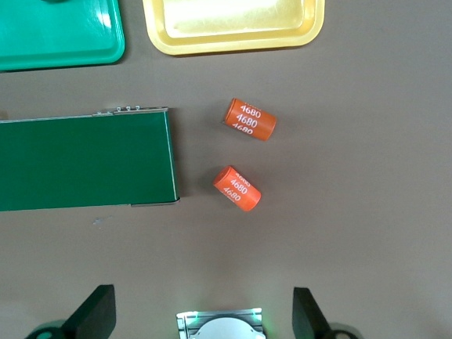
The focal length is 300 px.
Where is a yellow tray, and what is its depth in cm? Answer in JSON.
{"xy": [233, 46], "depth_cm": 46.5}
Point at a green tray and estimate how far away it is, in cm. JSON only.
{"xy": [52, 63], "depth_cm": 46.9}
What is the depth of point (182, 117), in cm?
52.9
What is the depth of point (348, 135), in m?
0.544
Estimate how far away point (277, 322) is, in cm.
71.7
